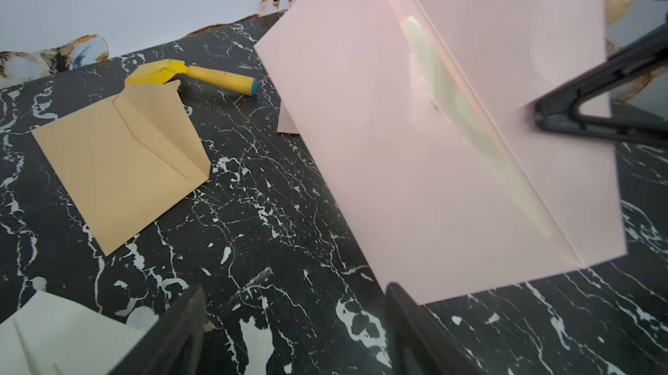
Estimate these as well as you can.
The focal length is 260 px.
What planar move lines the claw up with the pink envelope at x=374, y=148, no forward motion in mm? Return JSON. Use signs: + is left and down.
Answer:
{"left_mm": -49, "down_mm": -15}
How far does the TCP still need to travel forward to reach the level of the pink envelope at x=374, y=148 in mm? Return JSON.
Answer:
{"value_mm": 85}
